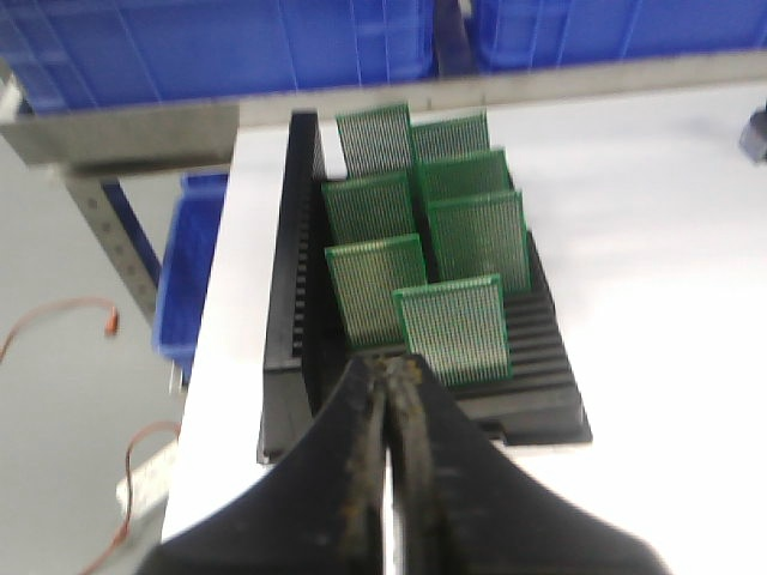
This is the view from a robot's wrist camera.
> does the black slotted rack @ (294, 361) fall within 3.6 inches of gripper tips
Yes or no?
No.
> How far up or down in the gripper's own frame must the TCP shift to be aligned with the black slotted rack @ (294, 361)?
Down: 3.0 inches.
